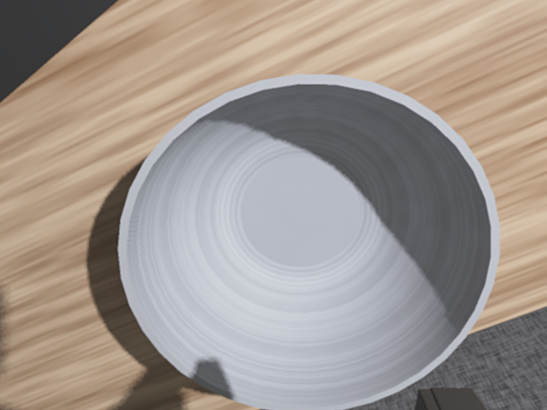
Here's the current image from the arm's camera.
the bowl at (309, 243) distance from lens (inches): 9.5
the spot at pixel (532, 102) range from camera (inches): 8.7
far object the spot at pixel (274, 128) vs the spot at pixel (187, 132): spot at pixel (274, 128)
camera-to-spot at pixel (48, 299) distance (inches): 10.1
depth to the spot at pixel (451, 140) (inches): 6.7
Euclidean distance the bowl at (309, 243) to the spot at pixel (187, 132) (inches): 3.4
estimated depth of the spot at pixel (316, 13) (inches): 8.1
